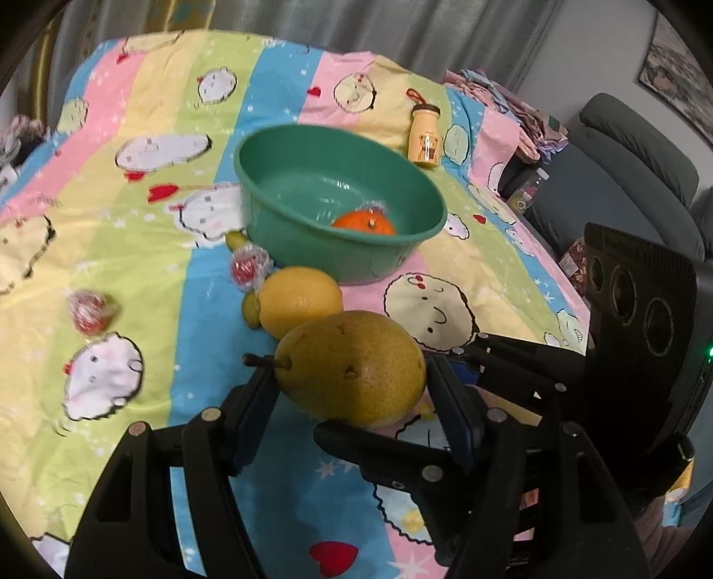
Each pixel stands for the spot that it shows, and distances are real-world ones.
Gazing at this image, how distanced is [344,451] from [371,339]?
44 mm

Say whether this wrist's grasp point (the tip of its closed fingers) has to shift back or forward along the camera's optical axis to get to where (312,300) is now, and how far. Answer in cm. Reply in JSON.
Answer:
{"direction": "forward", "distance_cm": 3.5}

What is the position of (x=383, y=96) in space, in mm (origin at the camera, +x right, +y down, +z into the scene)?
(55, -417, 474)

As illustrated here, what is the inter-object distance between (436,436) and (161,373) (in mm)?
189

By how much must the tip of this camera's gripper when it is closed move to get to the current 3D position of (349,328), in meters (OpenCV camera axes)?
(-0.003, -0.021, -0.030)

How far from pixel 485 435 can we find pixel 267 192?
300 millimetres

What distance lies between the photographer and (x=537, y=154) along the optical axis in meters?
0.57

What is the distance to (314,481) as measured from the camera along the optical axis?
4.95 inches

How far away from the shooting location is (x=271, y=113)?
1.404 feet

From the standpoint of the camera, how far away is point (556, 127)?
0.71m

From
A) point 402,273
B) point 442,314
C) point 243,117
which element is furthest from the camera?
point 243,117

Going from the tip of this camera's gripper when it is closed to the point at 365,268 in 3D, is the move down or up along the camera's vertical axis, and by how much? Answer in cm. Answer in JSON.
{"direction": "up", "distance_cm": 5.3}

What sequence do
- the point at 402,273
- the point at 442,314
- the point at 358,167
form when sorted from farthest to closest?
1. the point at 358,167
2. the point at 402,273
3. the point at 442,314

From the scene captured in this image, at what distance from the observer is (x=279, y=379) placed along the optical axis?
0.10 m

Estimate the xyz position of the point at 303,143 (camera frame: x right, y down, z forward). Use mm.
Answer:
(-65, -176, 287)

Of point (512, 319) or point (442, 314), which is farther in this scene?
point (512, 319)

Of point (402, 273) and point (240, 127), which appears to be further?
point (240, 127)

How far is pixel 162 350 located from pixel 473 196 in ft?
2.04

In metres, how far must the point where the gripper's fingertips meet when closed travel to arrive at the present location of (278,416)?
0.07

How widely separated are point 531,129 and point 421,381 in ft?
2.69

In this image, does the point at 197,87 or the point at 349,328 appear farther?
the point at 197,87

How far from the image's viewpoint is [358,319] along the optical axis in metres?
0.11

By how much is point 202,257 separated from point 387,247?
0.15m

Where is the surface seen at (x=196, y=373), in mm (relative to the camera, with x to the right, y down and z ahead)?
(-103, 53, 147)

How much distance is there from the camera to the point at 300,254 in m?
0.20

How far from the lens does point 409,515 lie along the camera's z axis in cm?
12.4

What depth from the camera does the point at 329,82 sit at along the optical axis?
0.42m
